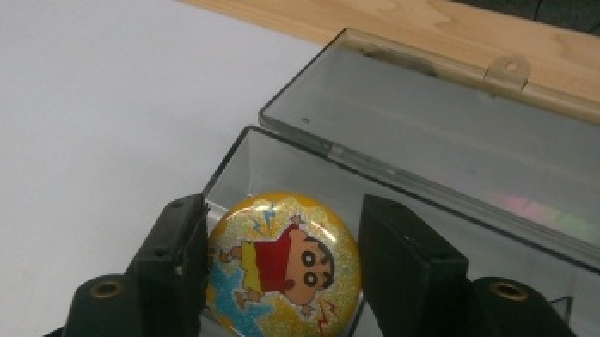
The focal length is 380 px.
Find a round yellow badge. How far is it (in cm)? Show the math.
Pixel: (281, 272)
Edge pixels: (212, 273), (360, 273)
Span in the image = 360 - 212 = 148 px
Actual span ~ 3.5 cm
Depth = focal length * actual span / span in the image = 380 * 3.5 / 148 = 9.0 cm
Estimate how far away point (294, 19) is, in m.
0.26
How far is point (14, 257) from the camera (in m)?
0.17
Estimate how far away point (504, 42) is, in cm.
24.0
